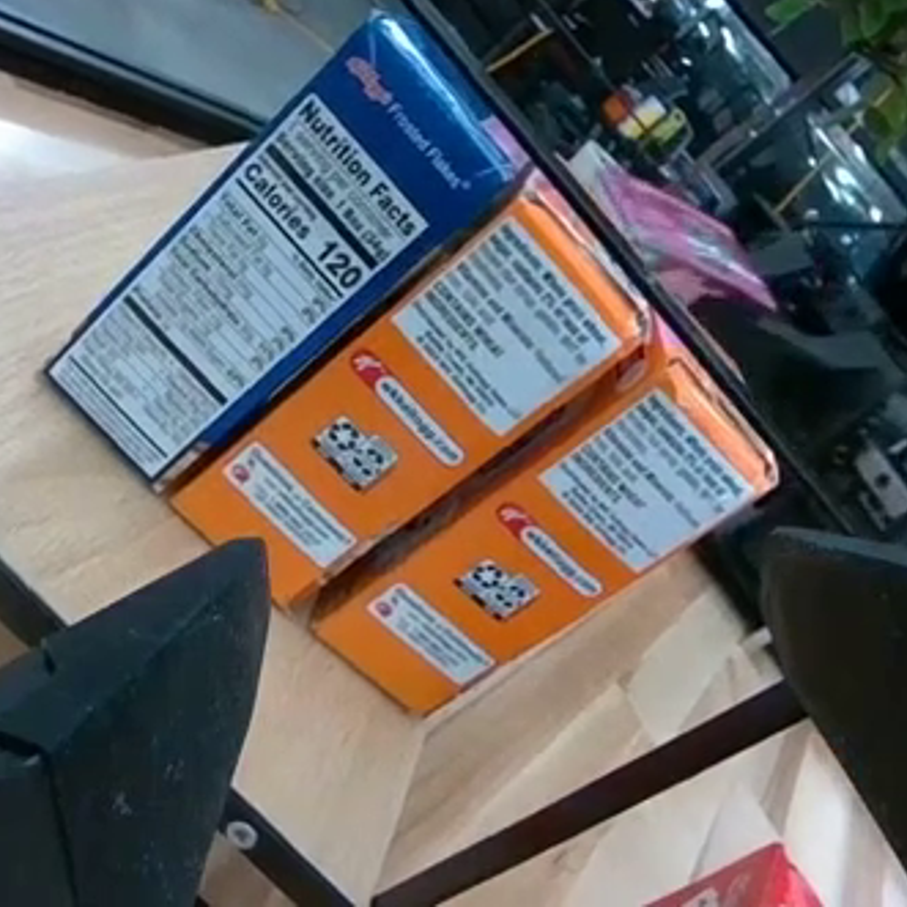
How far is the orange box seen at (519, 321) from the end effector fingertips (meters)? Just the number. -> 0.080
gripper has to go left to reach the blue cereal box seen at (374, 171)? (yes/no) -> Yes
In the gripper frame, how far must I translate up or down so I'm aligned with the blue cereal box seen at (374, 171) (meters)? -> up: 0.041
